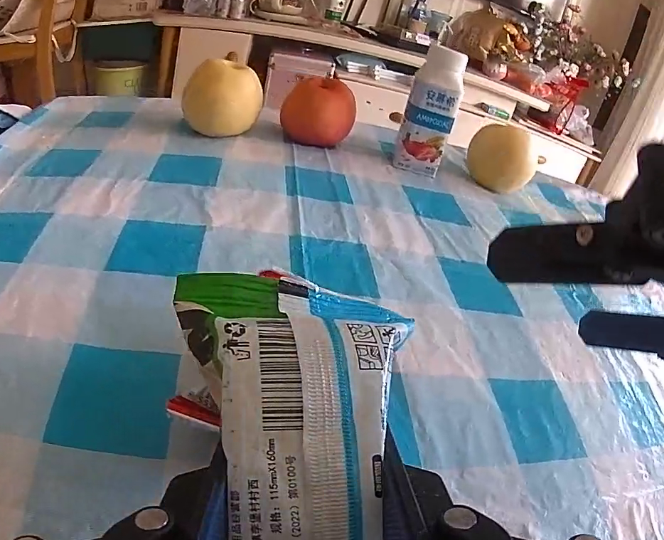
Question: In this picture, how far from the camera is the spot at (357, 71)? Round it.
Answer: About 141 cm

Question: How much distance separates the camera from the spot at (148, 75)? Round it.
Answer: About 138 cm

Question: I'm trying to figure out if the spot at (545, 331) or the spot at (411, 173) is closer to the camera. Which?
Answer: The spot at (545, 331)

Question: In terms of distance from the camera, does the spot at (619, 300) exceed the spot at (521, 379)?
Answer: Yes

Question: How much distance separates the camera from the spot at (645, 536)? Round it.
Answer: About 16 cm

